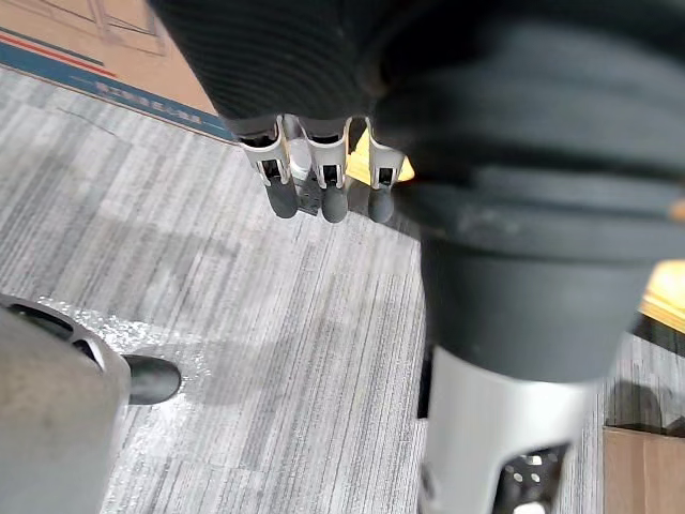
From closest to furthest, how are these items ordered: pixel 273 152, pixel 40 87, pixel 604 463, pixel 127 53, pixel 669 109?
pixel 669 109
pixel 273 152
pixel 127 53
pixel 40 87
pixel 604 463

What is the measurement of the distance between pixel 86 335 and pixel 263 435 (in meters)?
0.417

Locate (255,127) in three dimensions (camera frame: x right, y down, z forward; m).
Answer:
(-0.027, -0.039, 0.090)

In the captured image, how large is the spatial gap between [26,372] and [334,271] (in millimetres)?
511

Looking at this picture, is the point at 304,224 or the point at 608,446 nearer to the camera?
the point at 304,224

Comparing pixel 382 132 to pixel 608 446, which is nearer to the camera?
pixel 382 132

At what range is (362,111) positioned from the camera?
70 mm

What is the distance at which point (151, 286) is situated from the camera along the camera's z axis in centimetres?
51.3

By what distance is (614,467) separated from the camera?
2.385ft

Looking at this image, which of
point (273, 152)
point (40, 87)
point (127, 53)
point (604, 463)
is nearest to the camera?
point (273, 152)

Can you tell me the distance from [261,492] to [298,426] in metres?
0.103

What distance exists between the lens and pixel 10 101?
1.662ft

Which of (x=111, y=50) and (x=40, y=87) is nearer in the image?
(x=111, y=50)

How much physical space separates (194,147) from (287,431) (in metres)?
0.524

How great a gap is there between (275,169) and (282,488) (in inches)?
21.72

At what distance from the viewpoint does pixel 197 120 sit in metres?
0.541

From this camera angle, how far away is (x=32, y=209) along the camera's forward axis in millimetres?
486

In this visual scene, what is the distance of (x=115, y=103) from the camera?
1.764ft

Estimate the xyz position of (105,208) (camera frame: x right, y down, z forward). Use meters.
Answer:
(-0.397, -0.096, 0.519)

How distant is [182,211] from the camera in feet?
1.820

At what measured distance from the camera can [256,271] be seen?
572 mm

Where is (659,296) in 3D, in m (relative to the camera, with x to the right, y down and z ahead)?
(0.587, 0.054, 0.612)

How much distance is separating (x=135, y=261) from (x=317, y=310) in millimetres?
305
